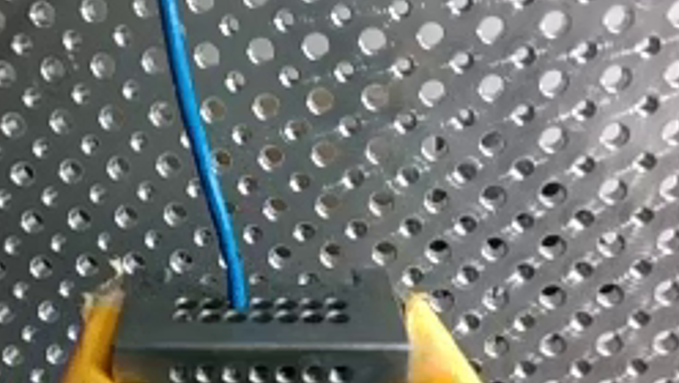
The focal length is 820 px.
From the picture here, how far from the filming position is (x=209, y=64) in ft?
0.989

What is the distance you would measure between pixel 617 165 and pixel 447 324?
0.276ft

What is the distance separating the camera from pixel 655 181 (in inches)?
11.96

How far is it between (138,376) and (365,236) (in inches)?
8.18

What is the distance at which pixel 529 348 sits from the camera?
325mm

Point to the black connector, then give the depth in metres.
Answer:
(261, 365), 0.111 metres

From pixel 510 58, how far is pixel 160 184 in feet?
0.446

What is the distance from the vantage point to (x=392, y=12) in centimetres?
29.3

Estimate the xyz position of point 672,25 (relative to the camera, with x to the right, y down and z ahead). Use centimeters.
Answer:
(10.9, -5.4, 28.9)

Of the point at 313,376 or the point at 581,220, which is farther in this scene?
the point at 581,220

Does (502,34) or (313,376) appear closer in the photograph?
(313,376)

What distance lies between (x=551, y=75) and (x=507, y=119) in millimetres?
20

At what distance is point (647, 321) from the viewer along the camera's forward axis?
320 millimetres

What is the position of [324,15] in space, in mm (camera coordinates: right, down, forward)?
(-5, -62, 292)

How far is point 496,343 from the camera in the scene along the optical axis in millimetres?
328

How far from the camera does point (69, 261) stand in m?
0.325

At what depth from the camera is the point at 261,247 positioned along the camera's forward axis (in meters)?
0.319
